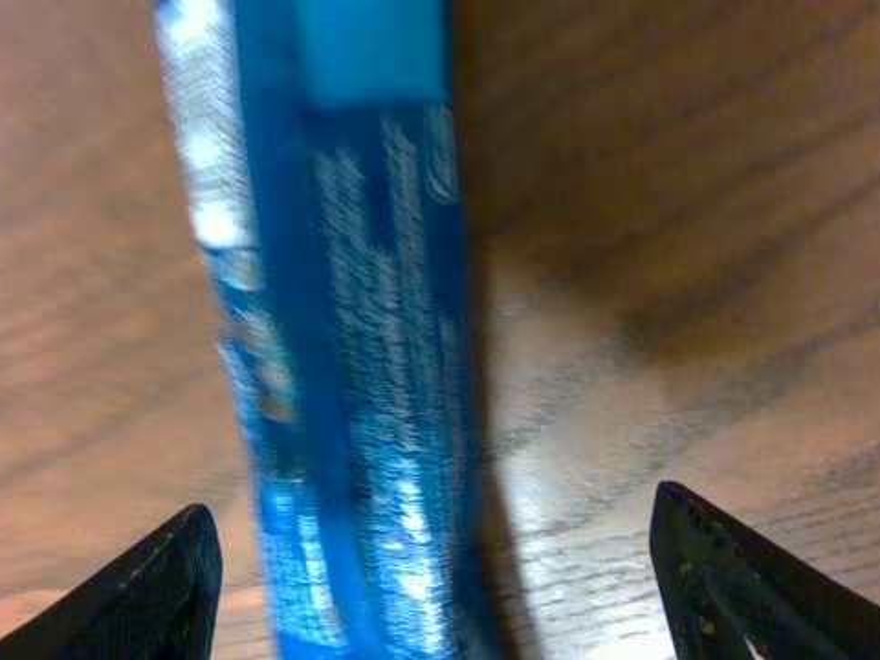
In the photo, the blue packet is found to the left of the gripper.
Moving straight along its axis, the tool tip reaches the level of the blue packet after 0.9in.
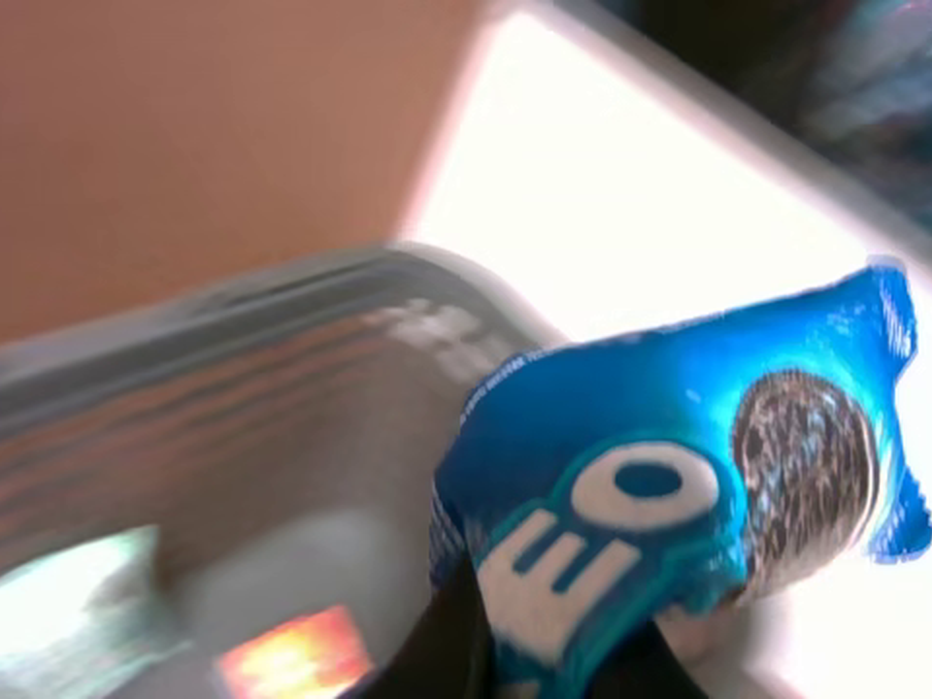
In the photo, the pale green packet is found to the left of the gripper.
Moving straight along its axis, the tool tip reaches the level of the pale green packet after 5.5in.
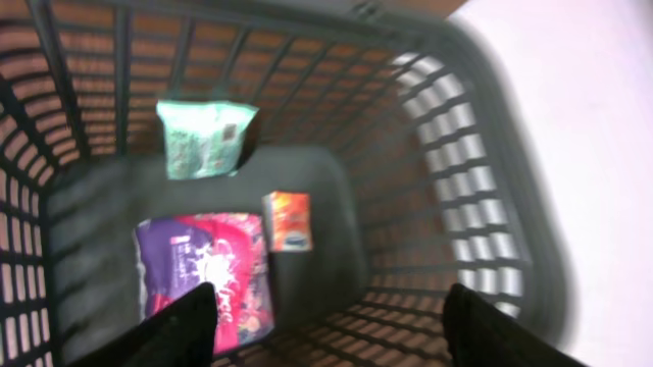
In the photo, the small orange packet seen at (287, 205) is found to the left of the gripper.
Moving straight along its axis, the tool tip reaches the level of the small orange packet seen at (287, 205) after 11.4in.
